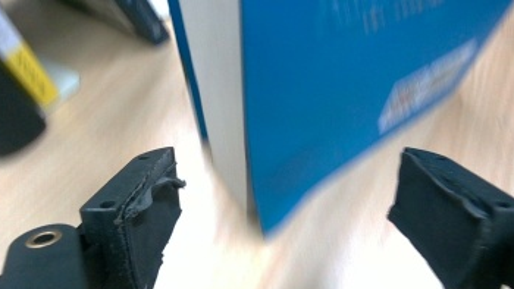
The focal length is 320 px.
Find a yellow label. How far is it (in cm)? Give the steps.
Location: (24, 66)
Edges: (14, 52), (51, 101)
Size in pixels = sqrt((51 - 14)^2 + (101 - 52)^2) = 61 px
Physical size: about 3.5 cm
Depth = focal length * physical size / size in pixels = 320 * 3.5 / 61 = 18.4 cm
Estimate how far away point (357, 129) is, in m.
0.156
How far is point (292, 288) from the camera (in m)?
0.144
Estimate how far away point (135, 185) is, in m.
0.076
